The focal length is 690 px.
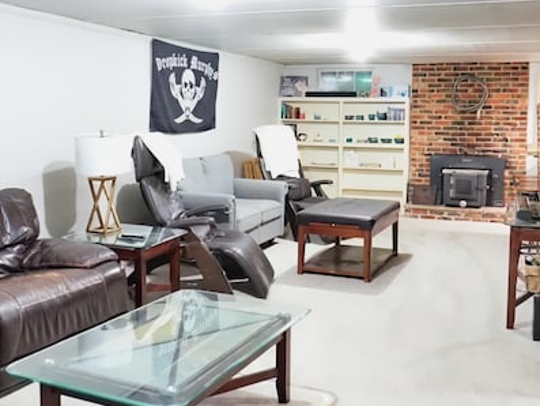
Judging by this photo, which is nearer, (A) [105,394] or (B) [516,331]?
(A) [105,394]

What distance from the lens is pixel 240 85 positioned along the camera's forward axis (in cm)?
783

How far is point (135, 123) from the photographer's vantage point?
5.75m

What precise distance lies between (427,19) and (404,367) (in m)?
2.50

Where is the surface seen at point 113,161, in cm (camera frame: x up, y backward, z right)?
(27, -436, -100)

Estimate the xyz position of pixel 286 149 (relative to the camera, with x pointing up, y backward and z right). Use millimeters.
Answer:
(598, -7691, 178)

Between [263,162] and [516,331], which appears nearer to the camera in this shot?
[516,331]

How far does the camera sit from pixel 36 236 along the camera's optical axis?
3.93 m

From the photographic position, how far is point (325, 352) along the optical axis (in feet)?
12.2

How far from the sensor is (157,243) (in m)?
4.21

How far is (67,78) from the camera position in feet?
16.0

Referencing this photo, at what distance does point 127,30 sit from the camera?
217 inches

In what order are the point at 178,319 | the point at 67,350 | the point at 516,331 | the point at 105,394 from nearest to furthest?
the point at 105,394, the point at 67,350, the point at 178,319, the point at 516,331

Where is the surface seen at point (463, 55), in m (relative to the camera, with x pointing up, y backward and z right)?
(1.59, -7.60, 2.07)

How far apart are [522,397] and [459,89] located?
19.4 ft

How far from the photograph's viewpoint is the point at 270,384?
3.23 meters

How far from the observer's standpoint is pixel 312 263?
18.9 feet

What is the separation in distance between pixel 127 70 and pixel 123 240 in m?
1.92

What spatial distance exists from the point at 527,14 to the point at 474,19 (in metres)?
0.37

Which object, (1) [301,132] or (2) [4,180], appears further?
(1) [301,132]

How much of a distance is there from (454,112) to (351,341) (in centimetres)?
534

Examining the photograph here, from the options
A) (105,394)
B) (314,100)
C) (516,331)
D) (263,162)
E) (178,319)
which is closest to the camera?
(105,394)

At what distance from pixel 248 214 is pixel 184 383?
374cm
